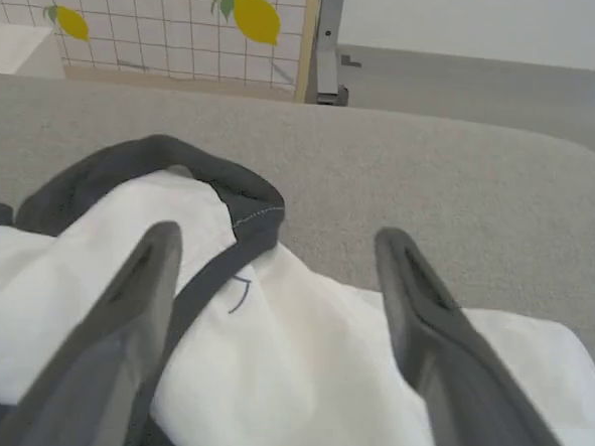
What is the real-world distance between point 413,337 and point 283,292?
5.84 inches

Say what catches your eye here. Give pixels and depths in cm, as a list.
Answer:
- black neckband [248,199]: 26.3 cm

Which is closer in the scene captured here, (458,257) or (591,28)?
(458,257)

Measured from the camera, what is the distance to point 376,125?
0.394 m

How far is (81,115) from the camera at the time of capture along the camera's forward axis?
13.87 inches

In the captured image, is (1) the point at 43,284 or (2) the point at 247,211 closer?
(1) the point at 43,284

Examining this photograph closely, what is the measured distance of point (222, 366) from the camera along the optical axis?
0.203m

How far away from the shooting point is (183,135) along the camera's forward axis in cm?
35.1

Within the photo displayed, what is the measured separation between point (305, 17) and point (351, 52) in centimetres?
29.0

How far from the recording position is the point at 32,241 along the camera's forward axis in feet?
0.719

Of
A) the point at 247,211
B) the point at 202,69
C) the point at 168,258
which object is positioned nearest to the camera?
the point at 168,258

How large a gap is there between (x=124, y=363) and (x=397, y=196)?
0.277 m

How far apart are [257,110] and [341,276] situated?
6.76 inches

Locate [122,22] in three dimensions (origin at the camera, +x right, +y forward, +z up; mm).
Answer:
(-308, 827, 353)

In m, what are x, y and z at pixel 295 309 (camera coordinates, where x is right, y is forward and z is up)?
(-0.001, 0.224, -0.039)

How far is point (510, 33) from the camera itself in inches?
39.52

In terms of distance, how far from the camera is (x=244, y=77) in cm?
90.1

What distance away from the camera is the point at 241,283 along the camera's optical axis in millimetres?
226
